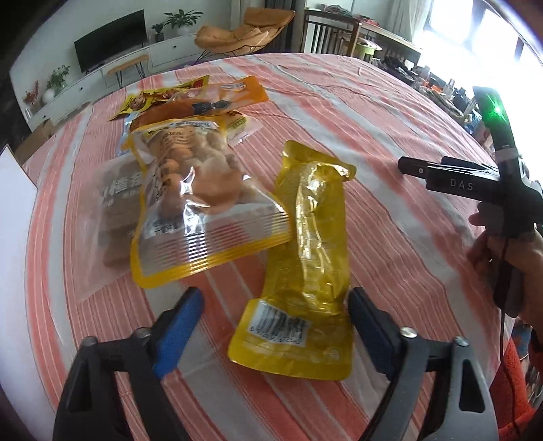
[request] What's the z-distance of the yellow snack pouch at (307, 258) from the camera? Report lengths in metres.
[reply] About 0.103 m.
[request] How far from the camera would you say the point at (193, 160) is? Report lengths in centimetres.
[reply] Roughly 10.7 cm.
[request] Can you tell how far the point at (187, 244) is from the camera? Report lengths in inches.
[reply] The point at (187, 244) sits about 3.4 in away.
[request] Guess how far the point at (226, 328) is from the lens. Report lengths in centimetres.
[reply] Estimated at 10.6 cm.
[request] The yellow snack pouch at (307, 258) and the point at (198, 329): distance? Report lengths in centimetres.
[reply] ~7.4 cm
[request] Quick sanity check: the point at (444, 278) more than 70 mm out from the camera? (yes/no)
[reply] yes
